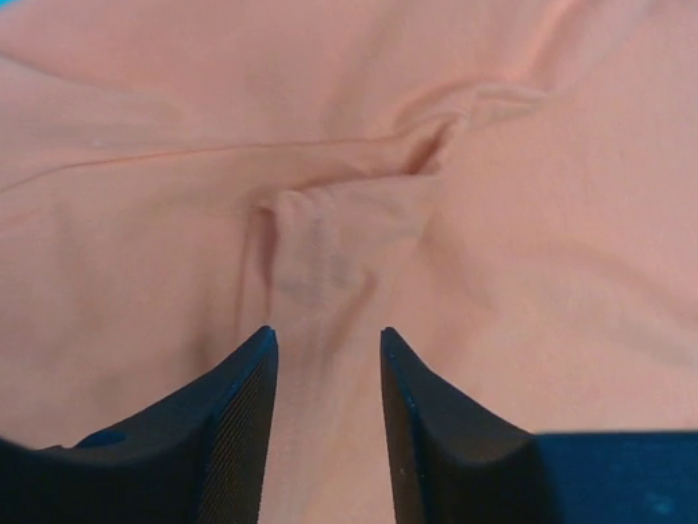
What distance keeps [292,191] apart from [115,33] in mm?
70

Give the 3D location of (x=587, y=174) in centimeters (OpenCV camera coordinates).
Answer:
(9.6, -3.5, 21.3)

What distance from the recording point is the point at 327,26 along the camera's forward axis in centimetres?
17.1

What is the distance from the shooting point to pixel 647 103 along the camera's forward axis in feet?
0.70

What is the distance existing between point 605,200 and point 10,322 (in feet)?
0.73

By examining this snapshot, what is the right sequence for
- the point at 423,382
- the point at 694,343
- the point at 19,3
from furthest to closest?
1. the point at 694,343
2. the point at 19,3
3. the point at 423,382

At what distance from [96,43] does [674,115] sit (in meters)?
0.22

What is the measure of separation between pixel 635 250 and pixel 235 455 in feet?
0.65

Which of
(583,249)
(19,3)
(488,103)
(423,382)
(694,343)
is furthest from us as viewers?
(694,343)

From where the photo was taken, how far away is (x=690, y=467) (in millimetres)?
31

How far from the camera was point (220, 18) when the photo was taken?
0.535 ft

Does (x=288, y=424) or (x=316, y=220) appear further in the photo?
(x=288, y=424)

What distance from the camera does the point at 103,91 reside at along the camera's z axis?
157 mm

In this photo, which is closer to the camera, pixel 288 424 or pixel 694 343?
pixel 288 424

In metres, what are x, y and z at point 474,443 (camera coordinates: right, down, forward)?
(0.017, 0.024, 0.070)

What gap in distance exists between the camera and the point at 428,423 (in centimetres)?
8.0

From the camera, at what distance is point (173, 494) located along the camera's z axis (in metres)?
0.07

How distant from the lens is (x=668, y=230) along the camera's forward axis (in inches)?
9.04

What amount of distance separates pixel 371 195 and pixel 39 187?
101mm

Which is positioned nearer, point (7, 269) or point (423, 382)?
point (423, 382)

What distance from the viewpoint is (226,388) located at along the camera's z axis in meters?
0.10

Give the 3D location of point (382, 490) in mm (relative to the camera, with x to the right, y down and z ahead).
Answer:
(14, 93, 213)

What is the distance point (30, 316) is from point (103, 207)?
0.136ft
